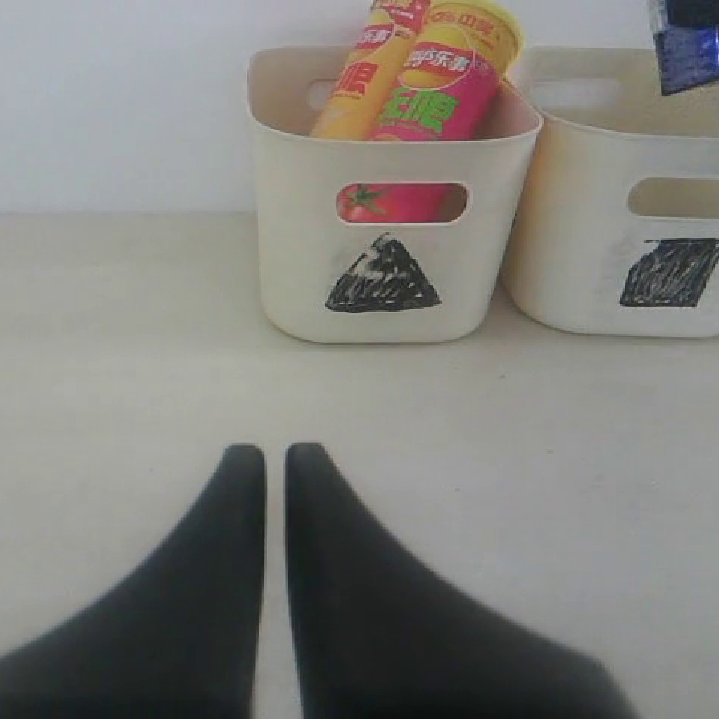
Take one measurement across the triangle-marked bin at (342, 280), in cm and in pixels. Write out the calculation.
Real size ≈ 15.8 cm
Edge pixels: (256, 195), (519, 195)
Size in pixels = 519 - 256 = 263 px
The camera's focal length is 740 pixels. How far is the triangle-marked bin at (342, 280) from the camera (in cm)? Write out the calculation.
Distance = focal length * real size / size in pixels = 740 * 15.8 / 263 = 44.5 cm
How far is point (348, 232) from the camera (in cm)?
43.7
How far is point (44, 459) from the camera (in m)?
0.400
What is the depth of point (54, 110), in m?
0.626
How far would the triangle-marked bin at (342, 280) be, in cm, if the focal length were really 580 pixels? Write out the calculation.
Distance = focal length * real size / size in pixels = 580 * 15.8 / 263 = 34.8 cm
